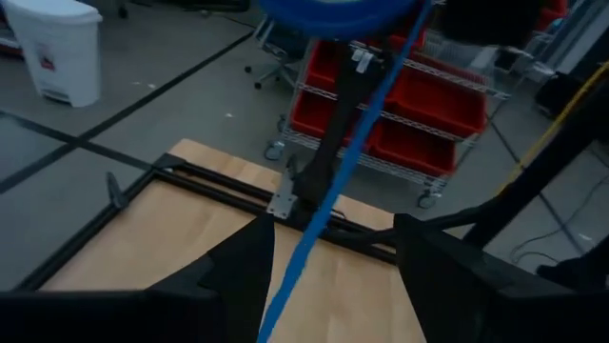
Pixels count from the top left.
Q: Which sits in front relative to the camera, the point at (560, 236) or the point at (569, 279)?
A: The point at (569, 279).
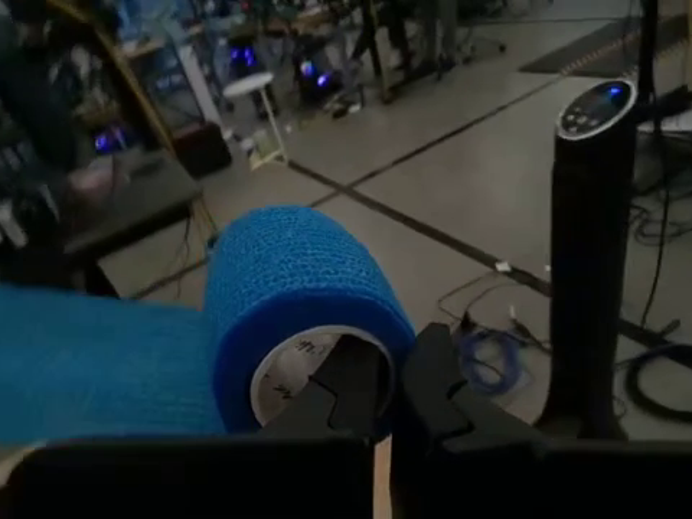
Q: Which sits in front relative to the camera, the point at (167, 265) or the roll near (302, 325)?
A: The roll near (302, 325).
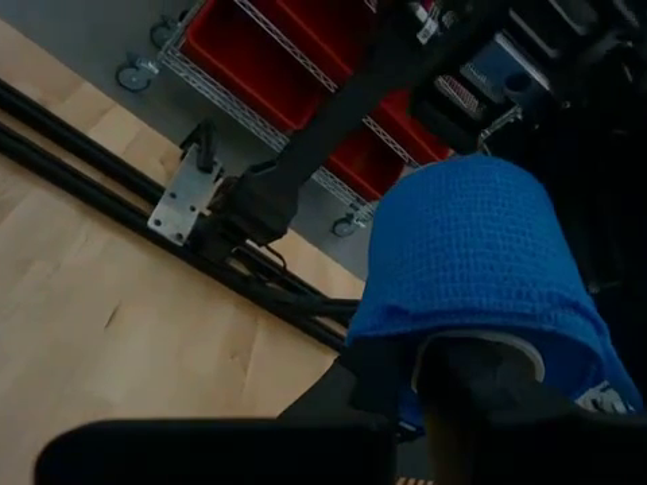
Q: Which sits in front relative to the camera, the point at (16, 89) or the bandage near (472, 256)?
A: The bandage near (472, 256).
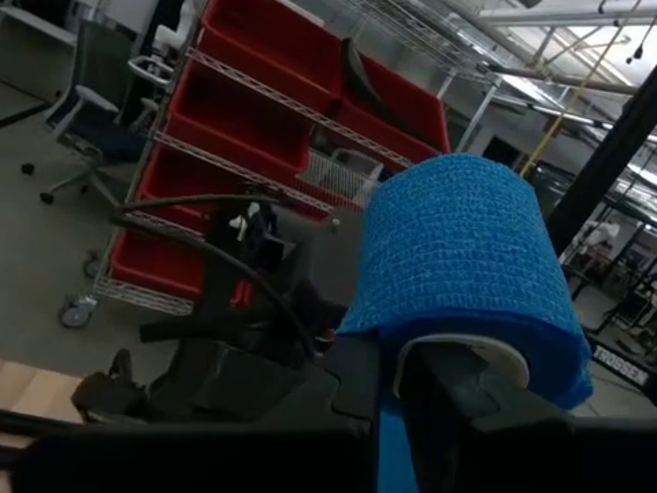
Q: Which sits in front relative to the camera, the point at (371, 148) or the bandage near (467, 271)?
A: The bandage near (467, 271).
